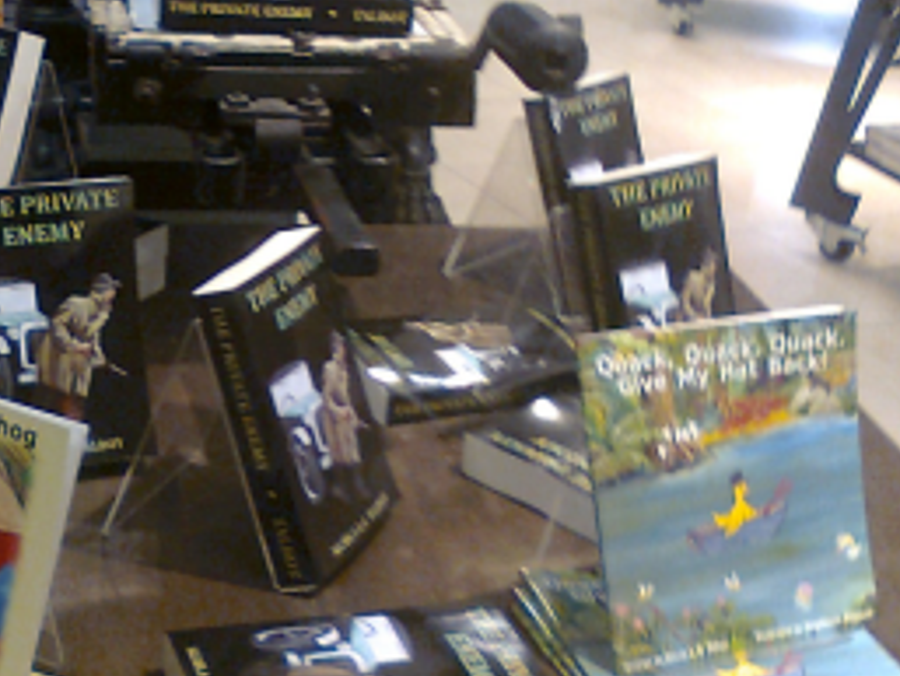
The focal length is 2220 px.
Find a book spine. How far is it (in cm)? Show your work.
Position in the image: (257, 460)
Opposite edges: (208, 302), (299, 590)
Span in pixels = sqrt((299 - 208)^2 + (590 - 302)^2) = 302 px
Real span ≈ 17.7 cm
Distance = focal length * real span / span in pixels = 2220 * 17.7 / 302 = 130.1 cm
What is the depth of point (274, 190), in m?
2.20
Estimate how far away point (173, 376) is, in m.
1.56
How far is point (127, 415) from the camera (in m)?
1.43
